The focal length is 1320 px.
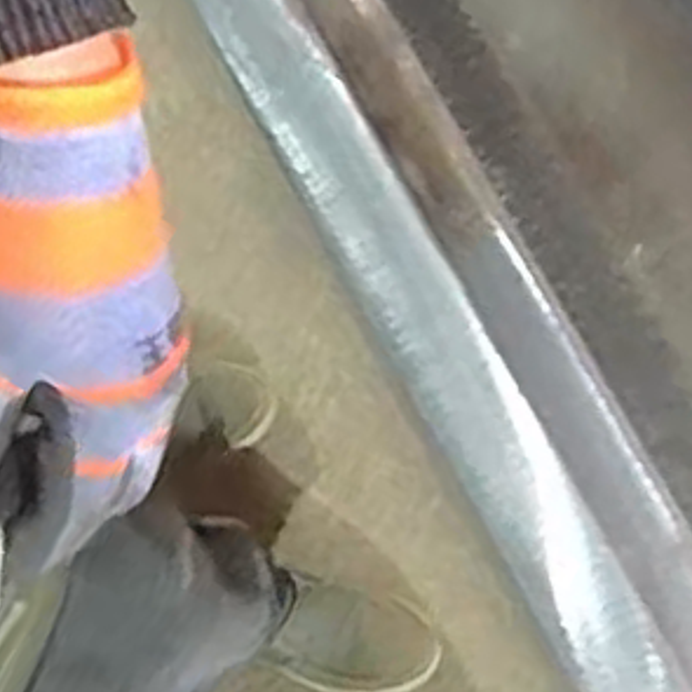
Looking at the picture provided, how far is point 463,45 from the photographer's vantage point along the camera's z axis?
0.64 meters

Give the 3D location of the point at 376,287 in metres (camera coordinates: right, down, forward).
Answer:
(0.012, -0.023, 0.516)

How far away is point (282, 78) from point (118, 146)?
0.482 ft

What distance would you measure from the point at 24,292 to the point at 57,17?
3.11 inches

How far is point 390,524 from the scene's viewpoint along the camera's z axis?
51.28 inches

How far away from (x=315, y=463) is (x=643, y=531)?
0.82 metres

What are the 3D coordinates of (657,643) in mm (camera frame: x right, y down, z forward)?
(116, 111, 483)

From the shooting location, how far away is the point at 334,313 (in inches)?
53.26

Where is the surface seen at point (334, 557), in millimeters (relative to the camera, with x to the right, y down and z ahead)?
(-10, 205, 1294)

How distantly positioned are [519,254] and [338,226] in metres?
0.09

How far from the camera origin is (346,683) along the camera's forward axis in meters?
1.25

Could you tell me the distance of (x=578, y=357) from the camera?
553mm

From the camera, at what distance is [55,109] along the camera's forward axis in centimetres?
39.0

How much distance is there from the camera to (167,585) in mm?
635

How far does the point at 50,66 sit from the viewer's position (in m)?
0.39

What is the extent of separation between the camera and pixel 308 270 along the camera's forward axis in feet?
4.46
